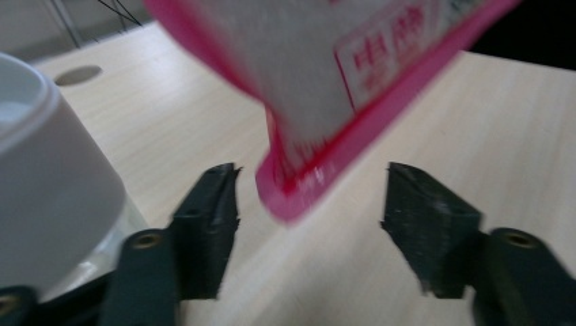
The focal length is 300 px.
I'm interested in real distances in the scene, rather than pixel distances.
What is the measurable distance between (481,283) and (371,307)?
2.71 inches

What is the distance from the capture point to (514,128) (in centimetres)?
20.7

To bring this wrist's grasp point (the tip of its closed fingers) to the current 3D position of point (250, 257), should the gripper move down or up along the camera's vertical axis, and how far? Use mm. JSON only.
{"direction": "down", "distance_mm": 40}

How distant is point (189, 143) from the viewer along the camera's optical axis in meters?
0.22

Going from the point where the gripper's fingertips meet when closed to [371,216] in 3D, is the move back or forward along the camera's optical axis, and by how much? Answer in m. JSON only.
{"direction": "forward", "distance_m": 0.047}

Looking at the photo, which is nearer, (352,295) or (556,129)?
(352,295)

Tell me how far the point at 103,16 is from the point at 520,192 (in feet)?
5.56

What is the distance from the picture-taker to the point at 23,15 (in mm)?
1172

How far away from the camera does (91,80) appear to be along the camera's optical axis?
0.31 m

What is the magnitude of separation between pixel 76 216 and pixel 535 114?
0.918 feet

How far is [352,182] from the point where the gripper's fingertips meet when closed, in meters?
0.07

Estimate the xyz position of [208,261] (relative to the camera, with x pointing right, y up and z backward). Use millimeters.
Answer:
(-19, -24, -71)

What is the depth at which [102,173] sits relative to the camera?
3.16 inches

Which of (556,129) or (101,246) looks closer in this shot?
(101,246)

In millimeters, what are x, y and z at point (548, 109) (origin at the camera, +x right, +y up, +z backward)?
(195, 40, -219)

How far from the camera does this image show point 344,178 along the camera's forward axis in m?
0.18

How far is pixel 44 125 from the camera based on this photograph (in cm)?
6.2

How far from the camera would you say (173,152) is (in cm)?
21.4

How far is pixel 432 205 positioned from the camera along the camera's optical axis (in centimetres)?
7.4

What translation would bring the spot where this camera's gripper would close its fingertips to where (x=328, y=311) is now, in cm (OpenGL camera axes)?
(0.8, -5.7, -1.3)

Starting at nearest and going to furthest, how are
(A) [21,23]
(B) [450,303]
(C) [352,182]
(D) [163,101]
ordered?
(B) [450,303] → (C) [352,182] → (D) [163,101] → (A) [21,23]

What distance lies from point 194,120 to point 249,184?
9.2 centimetres

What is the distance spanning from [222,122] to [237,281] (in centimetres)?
13.4

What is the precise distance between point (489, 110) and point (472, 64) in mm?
81

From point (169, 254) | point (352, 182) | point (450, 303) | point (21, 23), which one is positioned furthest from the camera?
point (21, 23)

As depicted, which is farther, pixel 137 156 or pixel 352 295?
pixel 137 156

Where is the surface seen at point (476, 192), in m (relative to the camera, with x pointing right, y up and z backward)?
(0.108, -0.017, -0.168)
